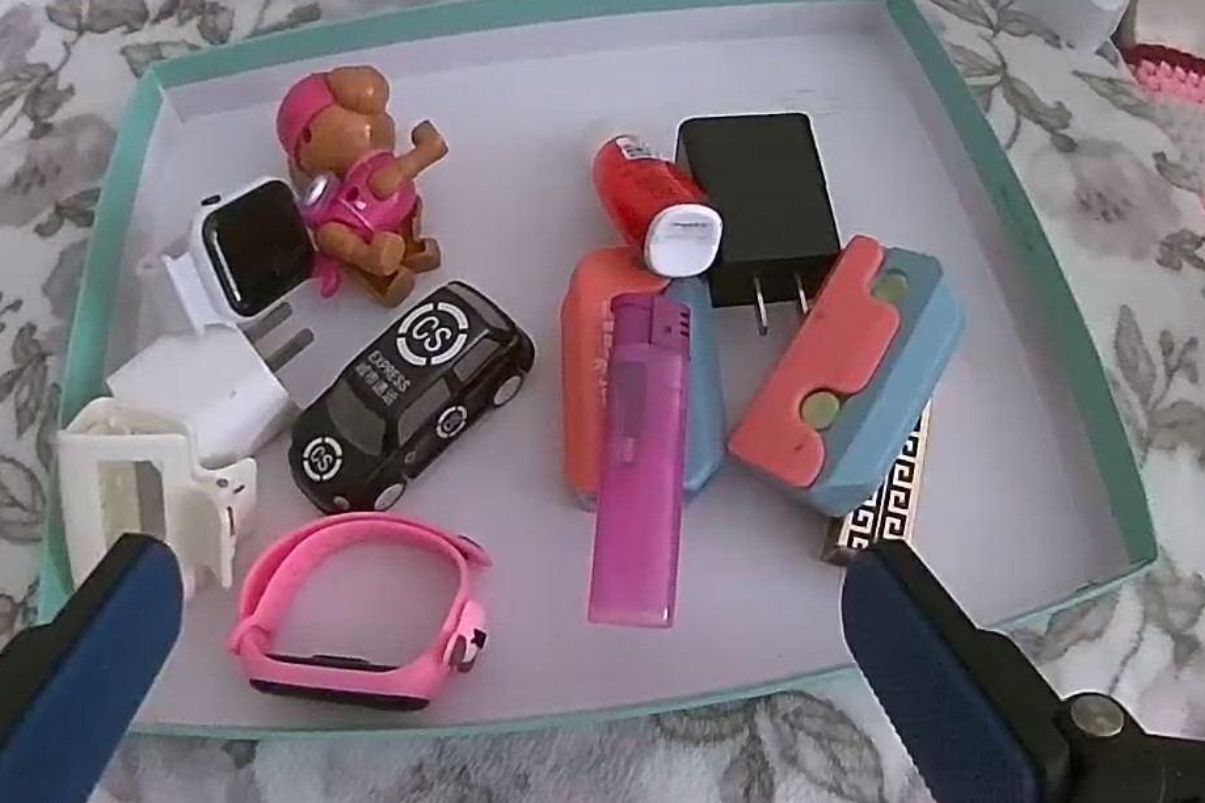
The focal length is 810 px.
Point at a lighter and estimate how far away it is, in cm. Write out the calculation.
Location: (633, 471)
Opposite edges: (600, 456), (683, 462)
Size in the image = √((683 - 600)² + (462 - 456)²) = 83 px
Real size ≈ 1.9 cm
Depth = focal length × real size / size in the image = 810 × 1.9 / 83 = 18.5 cm
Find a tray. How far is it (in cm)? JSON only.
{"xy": [1066, 326], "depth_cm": 19.5}
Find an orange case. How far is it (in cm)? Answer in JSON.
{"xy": [586, 353], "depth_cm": 20.8}
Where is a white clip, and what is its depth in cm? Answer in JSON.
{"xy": [138, 479], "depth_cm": 18.2}
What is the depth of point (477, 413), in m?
0.216
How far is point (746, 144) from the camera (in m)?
0.227
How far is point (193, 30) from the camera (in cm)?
33.2
